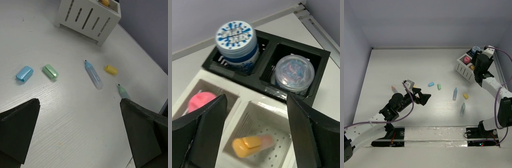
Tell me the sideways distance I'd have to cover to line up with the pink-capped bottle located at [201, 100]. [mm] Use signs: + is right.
-73
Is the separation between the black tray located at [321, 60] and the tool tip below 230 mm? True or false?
true
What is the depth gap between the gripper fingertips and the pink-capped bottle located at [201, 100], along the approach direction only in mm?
28
